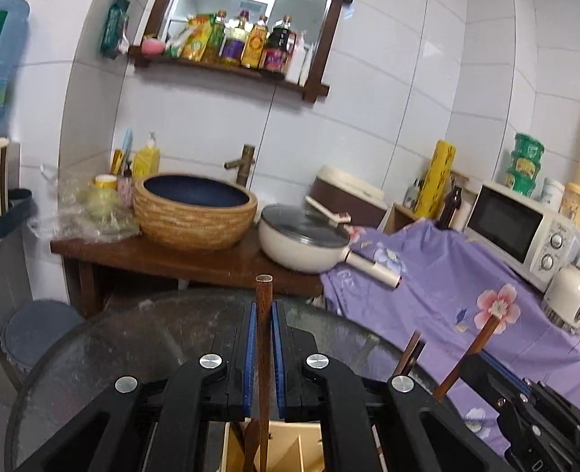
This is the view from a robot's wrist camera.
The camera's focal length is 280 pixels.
Operator: Please report the distance between the lens and the spot at pixel [159, 146]. Tell me briefly.
Robot: Its depth is about 94.3 cm.
Operator: how far apart the spot at pixel [331, 305] and the spot at pixel [104, 112]
Tell me briefly.
Robot: The distance is about 99.4 cm.
Operator: how far away is the spot at pixel [238, 404] from the camera in this shot
Tell me briefly.
Robot: It's roughly 6.5 cm from the lens.
